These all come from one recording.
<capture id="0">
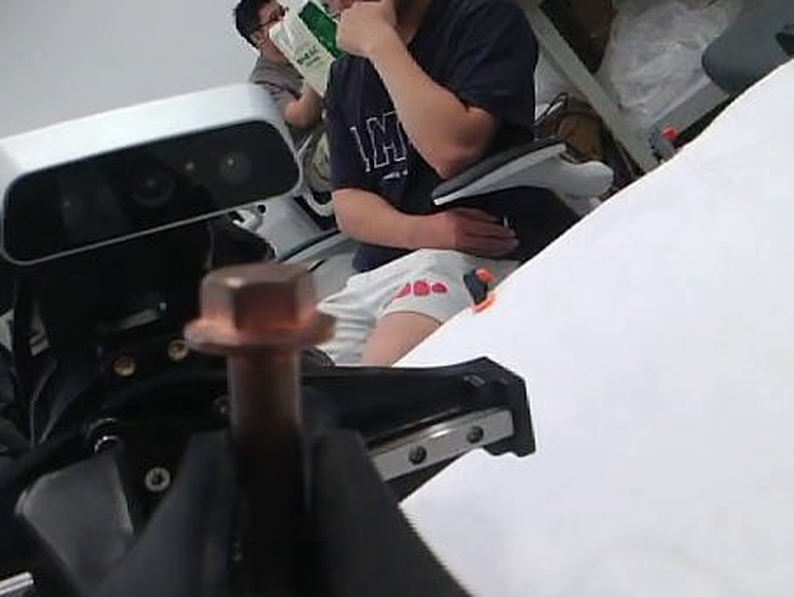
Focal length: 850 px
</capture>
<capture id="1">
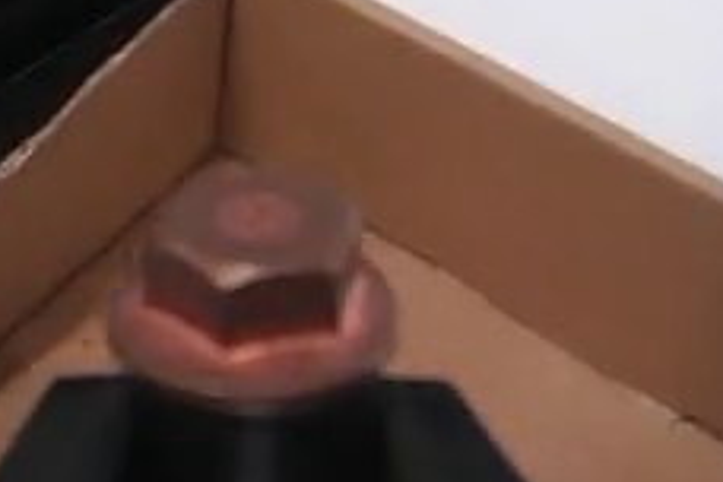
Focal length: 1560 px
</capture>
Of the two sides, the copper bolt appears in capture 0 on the left.
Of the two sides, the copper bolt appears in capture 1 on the left.
